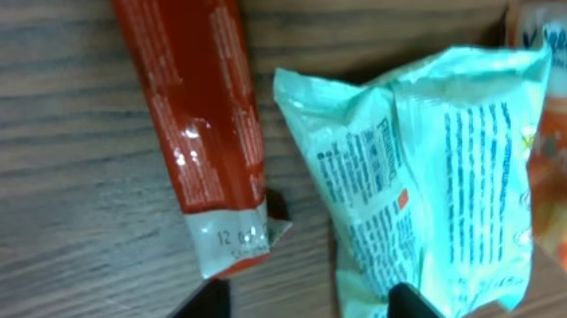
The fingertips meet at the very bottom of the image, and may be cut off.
### Report the distance the packet at x=414, y=140 lies ahead of the fingertips along the gripper's heading.
The axial distance from the jaws to the packet at x=414, y=140 is 3.6 cm.

### Vertical offset of the packet at x=414, y=140 w.r.t. gripper axis, end-effector frame.
For the arm to point straight at the packet at x=414, y=140, its up/down shift in the gripper's own frame is 2.3 cm up.

### Would you say the packet at x=414, y=140 is left or right of the gripper?
Horizontally, the packet at x=414, y=140 is offset from the gripper to the right.

